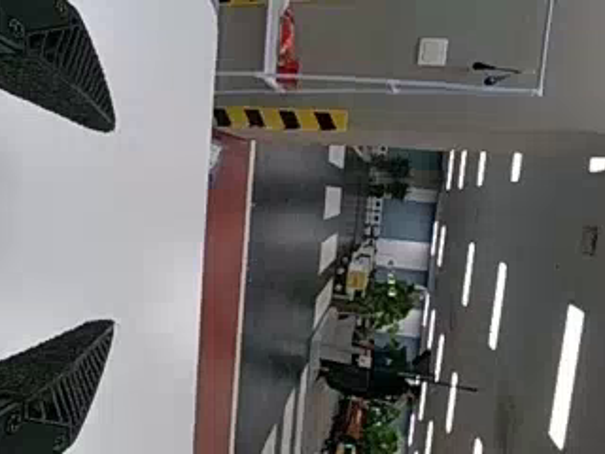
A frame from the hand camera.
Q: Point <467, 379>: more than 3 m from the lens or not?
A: yes
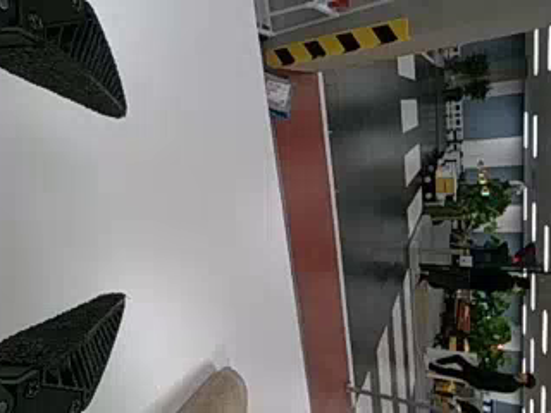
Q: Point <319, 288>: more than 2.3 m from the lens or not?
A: yes
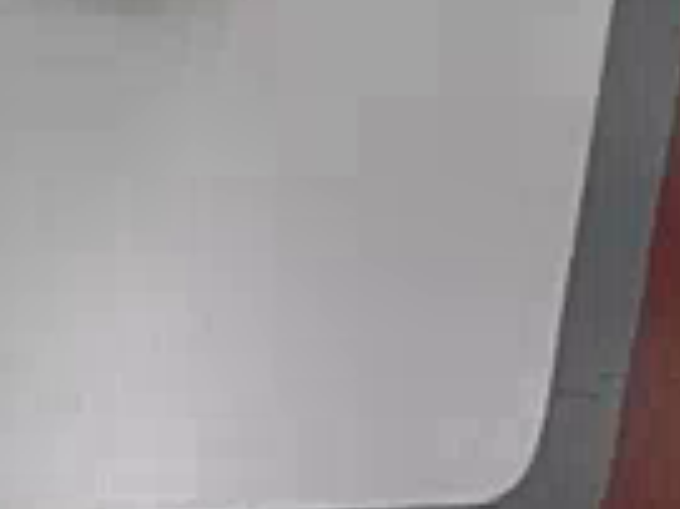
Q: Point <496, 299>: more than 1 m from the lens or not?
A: no
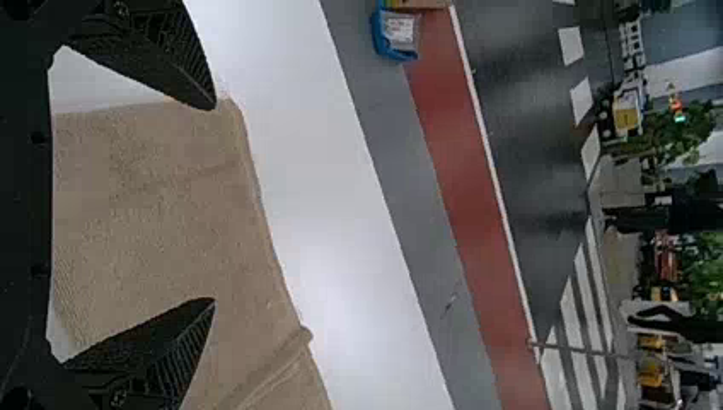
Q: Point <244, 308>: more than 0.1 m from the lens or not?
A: yes
